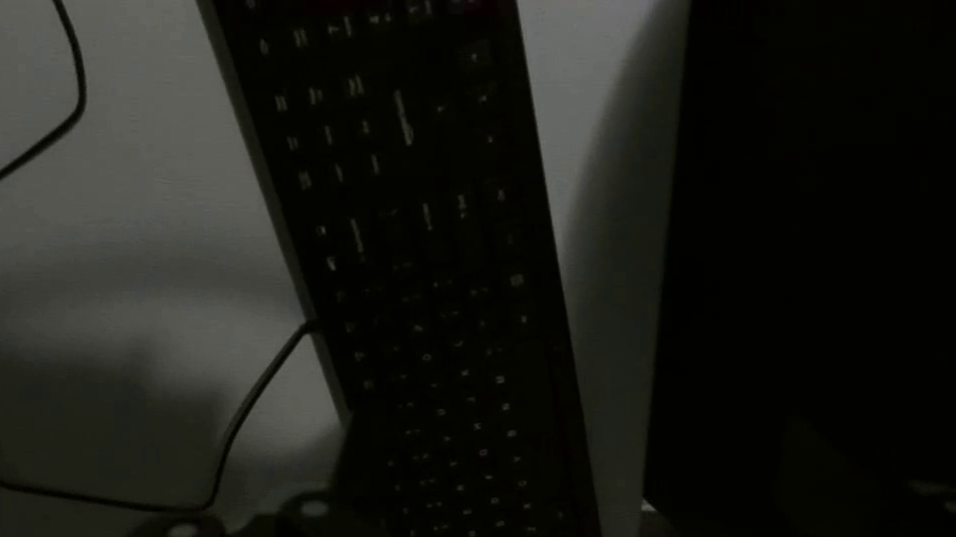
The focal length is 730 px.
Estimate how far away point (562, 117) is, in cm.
37.0
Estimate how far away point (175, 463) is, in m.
0.49
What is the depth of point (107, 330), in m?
0.45
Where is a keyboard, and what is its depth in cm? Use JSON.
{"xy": [382, 96], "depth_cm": 35.5}
